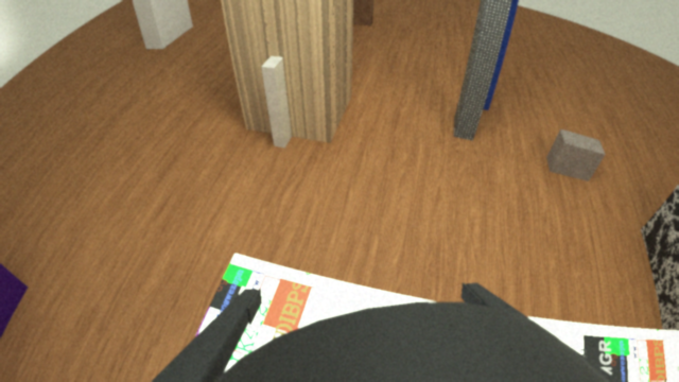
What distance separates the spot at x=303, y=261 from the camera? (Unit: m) Depth: 1.286 m.
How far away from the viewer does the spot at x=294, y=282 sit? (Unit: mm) I'd estimate 513 mm.
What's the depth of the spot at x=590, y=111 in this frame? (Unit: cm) Around 200.7 cm.
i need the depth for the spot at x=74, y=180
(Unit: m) 1.574 m or so.
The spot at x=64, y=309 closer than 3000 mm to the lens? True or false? True.
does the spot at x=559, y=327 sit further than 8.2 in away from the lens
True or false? True.
